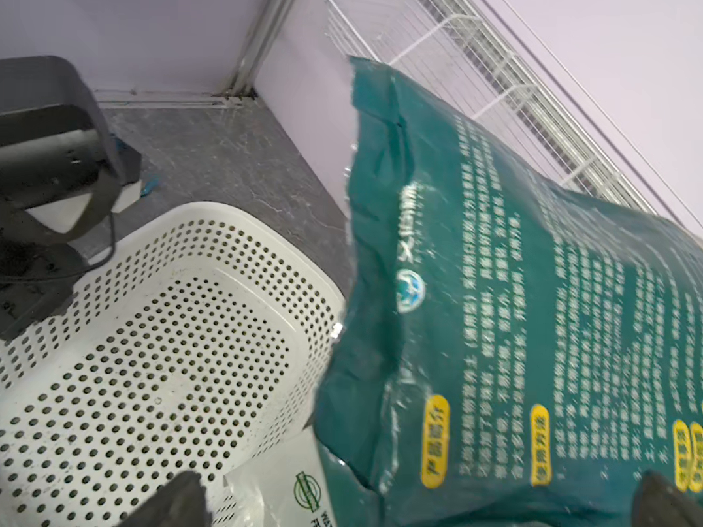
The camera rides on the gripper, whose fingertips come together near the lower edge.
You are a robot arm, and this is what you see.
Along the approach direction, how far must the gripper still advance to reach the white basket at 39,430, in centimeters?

Around 20 cm.

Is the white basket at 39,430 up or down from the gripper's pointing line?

Down.

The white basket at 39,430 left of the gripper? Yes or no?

Yes.

